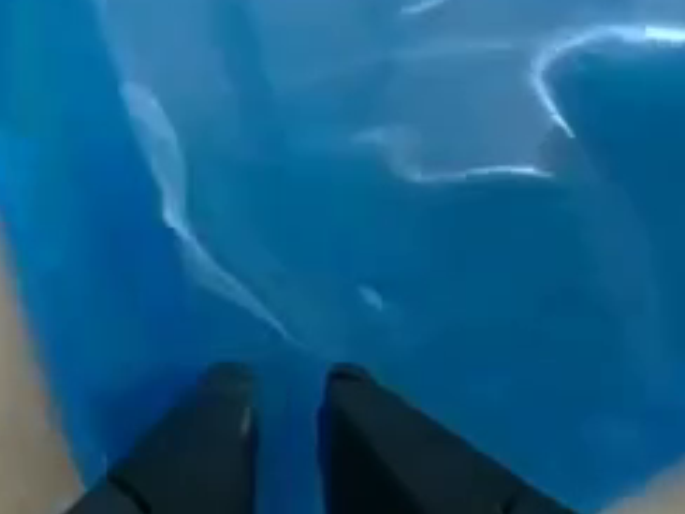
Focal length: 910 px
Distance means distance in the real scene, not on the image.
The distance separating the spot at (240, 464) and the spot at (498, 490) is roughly two centimetres.
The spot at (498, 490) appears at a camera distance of eight centimetres.
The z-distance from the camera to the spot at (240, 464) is eight centimetres.
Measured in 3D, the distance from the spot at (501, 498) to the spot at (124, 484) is three centimetres.
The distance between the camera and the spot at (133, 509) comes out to seven centimetres.
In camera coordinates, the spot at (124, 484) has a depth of seven centimetres.
